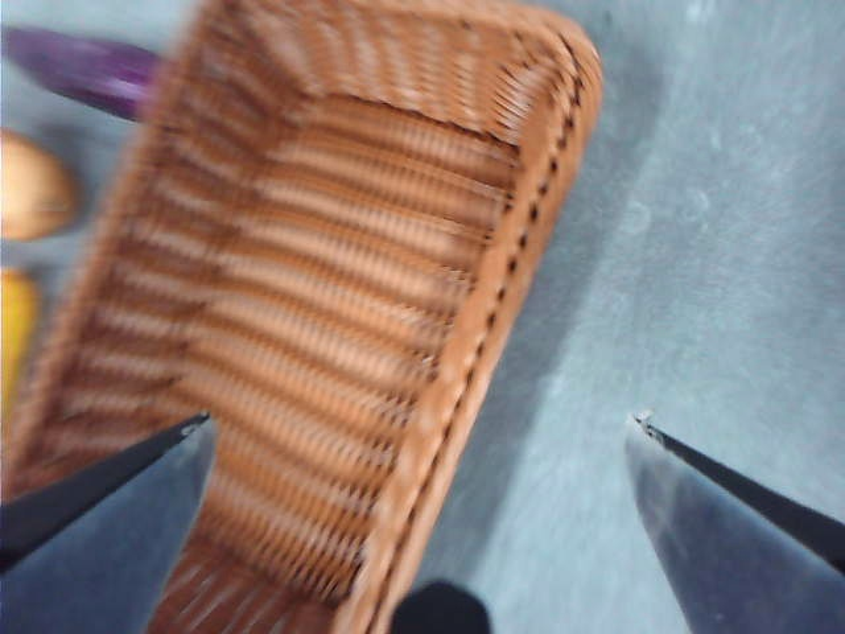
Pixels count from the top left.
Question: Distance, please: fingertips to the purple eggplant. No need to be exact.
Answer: The Euclidean distance from the gripper fingertips to the purple eggplant is 292 millimeters.

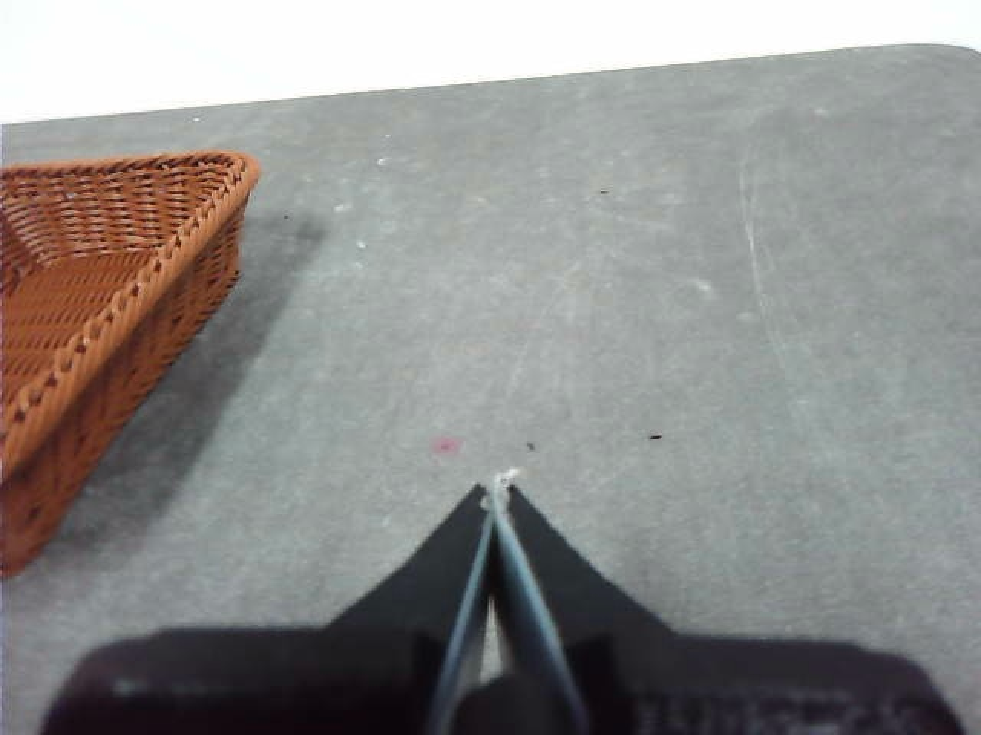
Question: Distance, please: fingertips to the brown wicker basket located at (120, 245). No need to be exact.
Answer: The Euclidean distance from the gripper fingertips to the brown wicker basket is 396 millimeters.

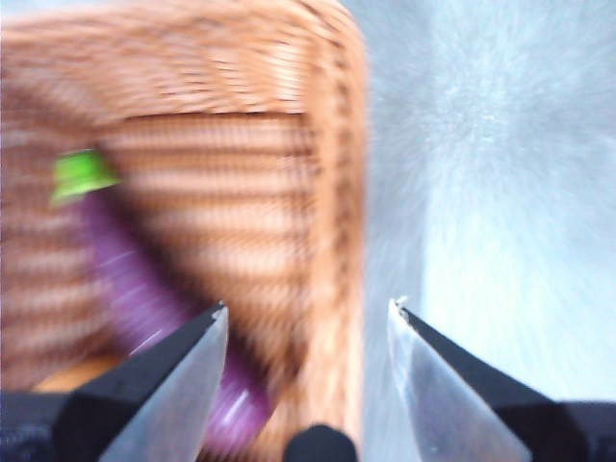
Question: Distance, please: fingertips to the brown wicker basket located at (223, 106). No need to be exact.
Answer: The Euclidean distance from the gripper fingertips to the brown wicker basket is 129 millimeters.

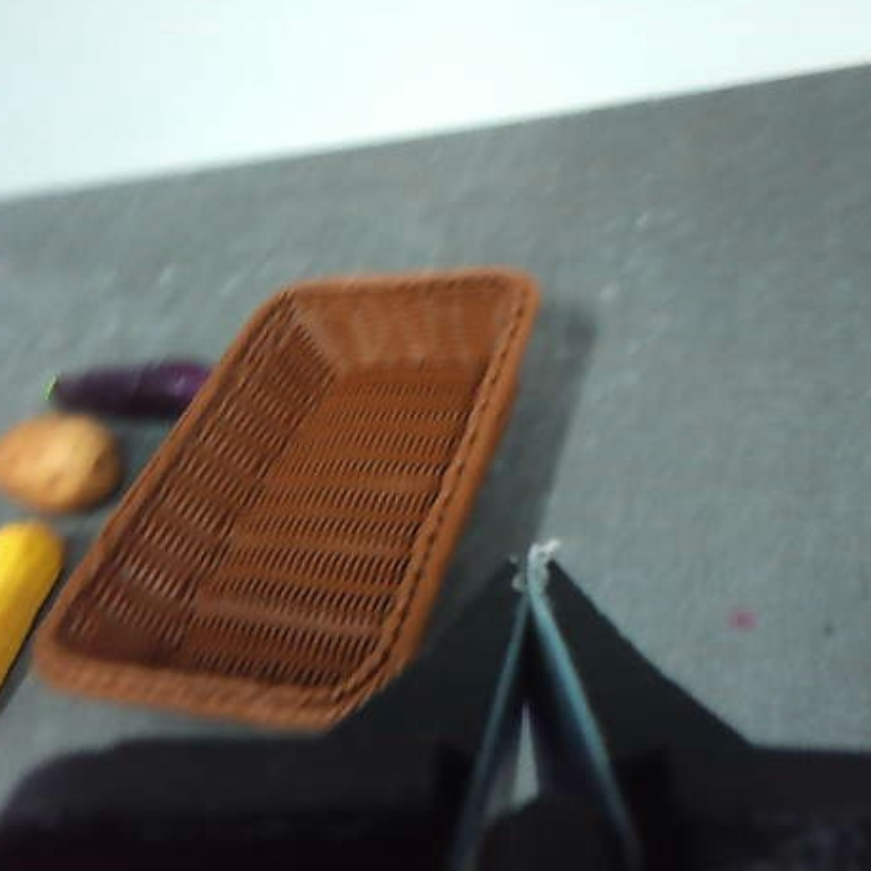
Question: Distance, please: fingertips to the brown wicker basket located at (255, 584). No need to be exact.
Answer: The Euclidean distance from the gripper fingertips to the brown wicker basket is 359 millimeters.

